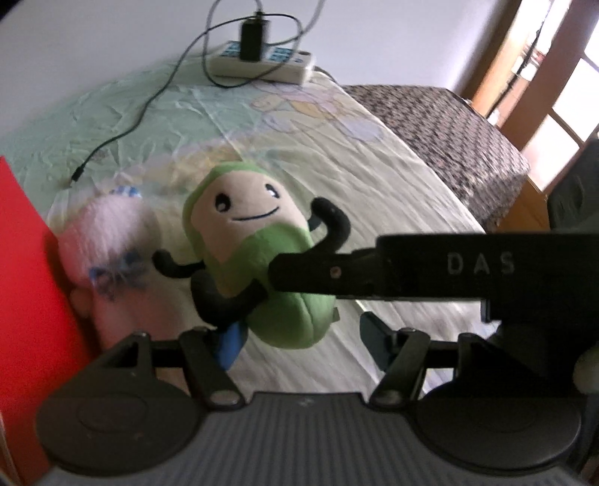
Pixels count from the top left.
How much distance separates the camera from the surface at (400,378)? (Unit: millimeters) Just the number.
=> 68
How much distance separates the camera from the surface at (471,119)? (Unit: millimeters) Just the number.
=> 747
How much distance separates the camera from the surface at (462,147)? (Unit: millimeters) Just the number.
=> 615
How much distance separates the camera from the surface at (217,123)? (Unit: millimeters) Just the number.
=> 294
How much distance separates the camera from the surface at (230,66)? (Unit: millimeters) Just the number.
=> 344
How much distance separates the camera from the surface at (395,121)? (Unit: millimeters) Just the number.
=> 598
